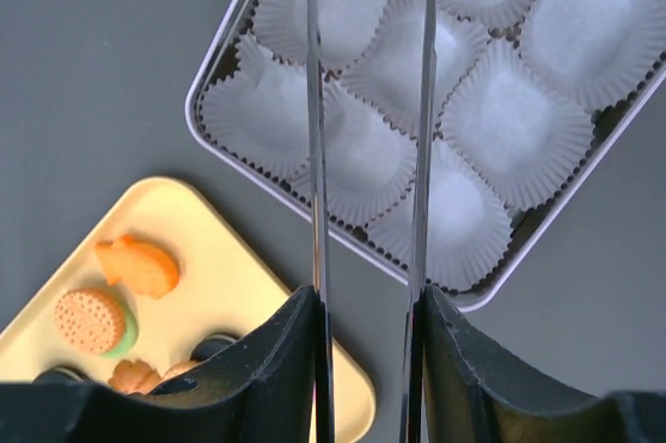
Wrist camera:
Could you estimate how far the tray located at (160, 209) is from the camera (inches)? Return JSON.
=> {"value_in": 11.9}
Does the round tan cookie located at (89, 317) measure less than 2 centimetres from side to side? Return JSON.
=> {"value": false}
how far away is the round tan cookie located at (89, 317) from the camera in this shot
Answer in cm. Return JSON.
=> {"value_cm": 31.2}
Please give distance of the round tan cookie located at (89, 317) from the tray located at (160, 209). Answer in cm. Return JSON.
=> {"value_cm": 9.0}
